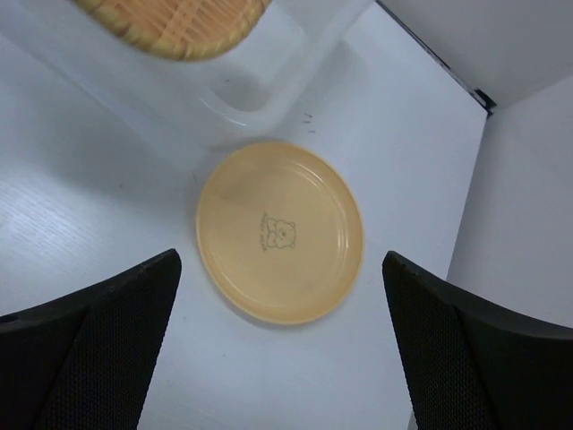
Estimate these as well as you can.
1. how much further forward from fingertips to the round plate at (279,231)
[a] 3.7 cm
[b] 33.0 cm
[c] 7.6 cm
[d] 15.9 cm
[d] 15.9 cm
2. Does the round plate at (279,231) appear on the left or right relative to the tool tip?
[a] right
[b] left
[b] left
